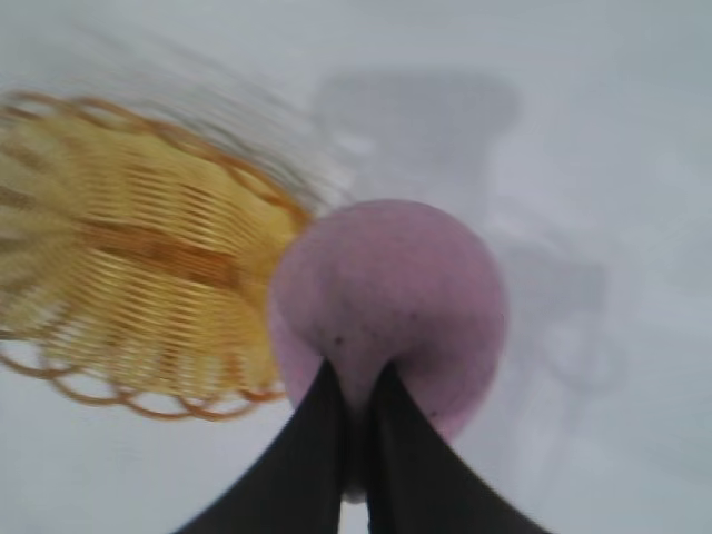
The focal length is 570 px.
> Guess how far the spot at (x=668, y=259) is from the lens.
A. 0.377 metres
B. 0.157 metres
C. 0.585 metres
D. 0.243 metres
D
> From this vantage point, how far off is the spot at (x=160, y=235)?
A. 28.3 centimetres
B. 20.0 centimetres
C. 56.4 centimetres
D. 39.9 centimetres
A
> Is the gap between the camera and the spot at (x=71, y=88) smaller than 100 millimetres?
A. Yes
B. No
B
